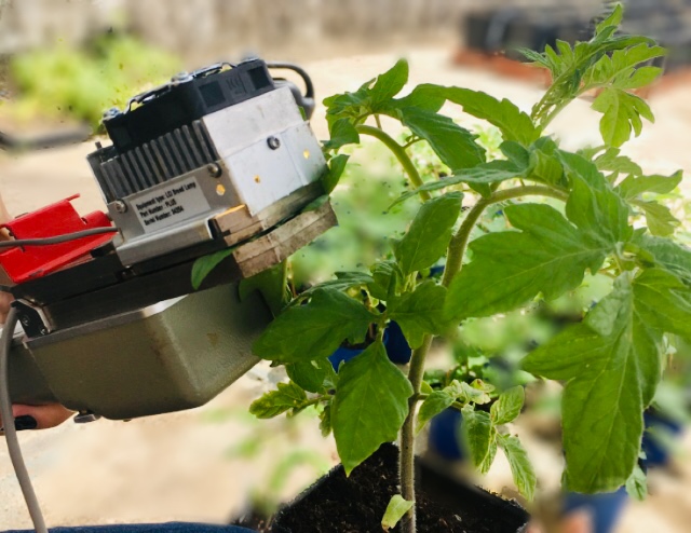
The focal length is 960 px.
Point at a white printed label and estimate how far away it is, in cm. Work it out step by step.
Position in the image: (170, 205)
Endpoints: (137, 215), (203, 194)
Apparent span = √((203 - 137)² + (215 - 194)²) = 69 px
Physical span ≈ 4.0 cm
Depth = focal length × physical span / apparent span = 960 × 4.0 / 69 = 55.7 cm
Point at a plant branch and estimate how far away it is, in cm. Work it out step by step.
Position in the image: (475, 216)
Endpoints: (442, 279), (546, 186)
Apparent span = √((546 - 442)² + (279 - 186)²) = 140 px
Physical span ≈ 8.7 cm
Depth = focal length × physical span / apparent span = 960 × 8.7 / 140 = 59.7 cm
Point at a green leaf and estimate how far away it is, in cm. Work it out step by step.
Position in the image: (603, 387)
Endpoints: (594, 491), (620, 277)
Apparent span = √((620 - 594)² + (491 - 277)²) = 216 px
Physical span ≈ 10.6 cm
Depth = focal length × physical span / apparent span = 960 × 10.6 / 216 = 47.1 cm
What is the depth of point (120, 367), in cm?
58.4
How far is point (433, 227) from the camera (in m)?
0.550
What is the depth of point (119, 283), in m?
0.579
